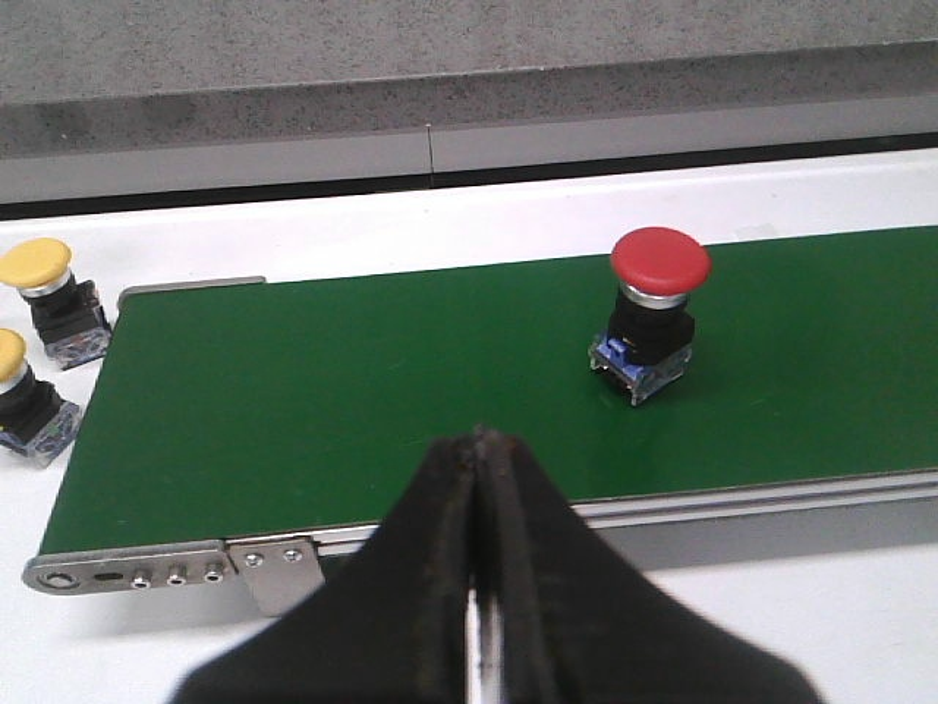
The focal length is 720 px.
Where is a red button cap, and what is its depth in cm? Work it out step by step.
Position in the image: (655, 260)
Edges: (611, 261), (710, 261)
Size in the image = 710 - 611 = 99 px
True size ~ 4.0 cm
Distance = focal length * true size / size in the image = 720 * 4.0 / 99 = 29.1 cm
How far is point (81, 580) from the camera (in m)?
0.29
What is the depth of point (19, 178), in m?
0.53
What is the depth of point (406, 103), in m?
0.50
